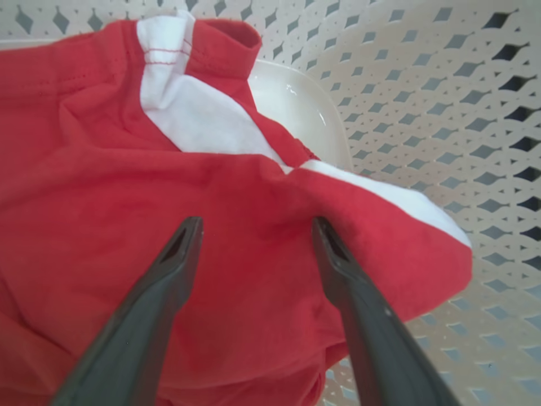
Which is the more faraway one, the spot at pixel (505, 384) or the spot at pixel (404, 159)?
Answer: The spot at pixel (404, 159)
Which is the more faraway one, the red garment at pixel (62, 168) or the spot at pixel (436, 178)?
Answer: The spot at pixel (436, 178)
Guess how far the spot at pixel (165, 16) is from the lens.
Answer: 0.112 m
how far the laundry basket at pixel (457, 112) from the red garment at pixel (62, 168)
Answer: 0.174 m
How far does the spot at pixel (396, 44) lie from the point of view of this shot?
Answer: 0.134 m
